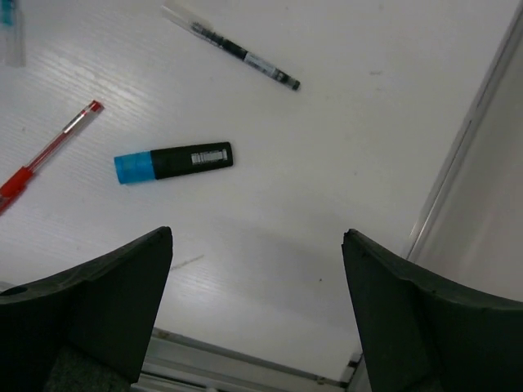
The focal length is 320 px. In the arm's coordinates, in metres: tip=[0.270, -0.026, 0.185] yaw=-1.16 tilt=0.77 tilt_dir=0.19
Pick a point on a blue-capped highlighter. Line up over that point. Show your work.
Blue-capped highlighter: pixel (188, 159)
Where the gripper would land: (228, 191)
Offset right in the picture ≈ -0.037 m
Offset up in the picture ≈ 0.033 m
Picture right, in the arm's axes = (cos(yaw), sin(yaw)) = (cos(-1.16), sin(-1.16)) = (0.399, -0.917)
Picture up, in the arm's axes = (-sin(yaw), cos(yaw)) = (0.917, 0.399)
Move = offset right × picture right + offset up × picture up = -0.037 × (0.399, -0.917) + 0.033 × (0.917, 0.399) = (0.015, 0.047) m
New position = tip + move = (0.270, -0.026) + (0.015, 0.047) = (0.285, 0.021) m
Distance to move = √(0.015² + 0.047²) = 0.049 m
Lined up already (within 0.02 m)? 0.049 ≥ 0.02, so no
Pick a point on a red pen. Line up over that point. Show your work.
Red pen: pixel (15, 185)
Where the gripper would land: (228, 191)
Offset right in the picture ≈ -0.185 m
Offset up in the picture ≈ 0.011 m
Picture right, in the arm's axes = (cos(yaw), sin(yaw)) = (cos(-1.16), sin(-1.16)) = (0.399, -0.917)
Picture up, in the arm's axes = (-sin(yaw), cos(yaw)) = (0.917, 0.399)
Move = offset right × picture right + offset up × picture up = -0.185 × (0.399, -0.917) + 0.011 × (0.917, 0.399) = (-0.064, 0.174) m
New position = tip + move = (0.270, -0.026) + (-0.064, 0.174) = (0.206, 0.148) m
Distance to move = √((-0.064)² + 0.174²) = 0.185 m
Lined up already (within 0.02 m)? 0.185 ≥ 0.02, so no
